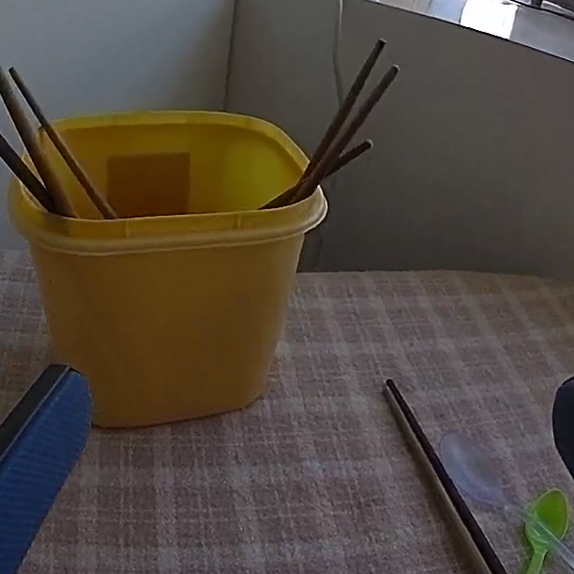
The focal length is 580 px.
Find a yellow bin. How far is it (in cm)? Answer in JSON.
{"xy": [164, 296], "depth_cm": 24.1}
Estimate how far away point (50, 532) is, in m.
0.224
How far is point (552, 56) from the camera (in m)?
0.473
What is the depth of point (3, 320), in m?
0.337
